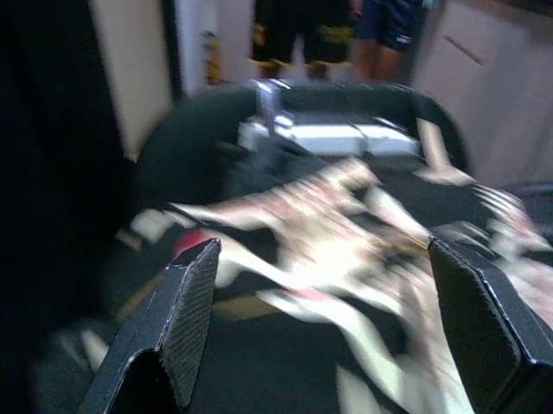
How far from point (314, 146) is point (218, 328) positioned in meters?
0.250

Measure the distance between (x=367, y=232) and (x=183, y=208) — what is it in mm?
84

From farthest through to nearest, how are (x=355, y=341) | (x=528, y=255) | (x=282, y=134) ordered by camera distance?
(x=282, y=134), (x=528, y=255), (x=355, y=341)

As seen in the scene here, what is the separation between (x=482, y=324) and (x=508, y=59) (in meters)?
1.146

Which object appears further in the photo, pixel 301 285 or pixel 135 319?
pixel 301 285

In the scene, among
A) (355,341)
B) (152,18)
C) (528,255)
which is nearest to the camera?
(355,341)

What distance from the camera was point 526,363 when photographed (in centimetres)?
6.3

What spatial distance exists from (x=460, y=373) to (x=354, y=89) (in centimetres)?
32.8

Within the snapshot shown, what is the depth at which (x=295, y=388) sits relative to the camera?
0.298ft

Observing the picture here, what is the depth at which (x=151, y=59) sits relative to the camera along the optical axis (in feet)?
2.841

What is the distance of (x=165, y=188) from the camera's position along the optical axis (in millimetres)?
355

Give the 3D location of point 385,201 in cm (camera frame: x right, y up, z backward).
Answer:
(5.2, 0.2, -17.5)

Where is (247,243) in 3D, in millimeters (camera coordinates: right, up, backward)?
(-13, -15, -137)

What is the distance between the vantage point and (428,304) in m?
0.118

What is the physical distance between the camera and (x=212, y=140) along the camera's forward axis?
1.133ft

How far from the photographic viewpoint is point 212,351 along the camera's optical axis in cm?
10.0

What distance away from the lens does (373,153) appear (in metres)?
0.342

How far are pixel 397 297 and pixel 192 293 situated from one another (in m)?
0.071

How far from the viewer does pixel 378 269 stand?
13.2 centimetres

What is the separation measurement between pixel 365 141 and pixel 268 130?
96 millimetres

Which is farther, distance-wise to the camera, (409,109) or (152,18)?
(152,18)

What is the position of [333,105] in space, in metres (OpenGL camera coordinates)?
(0.054, 0.104, -0.367)
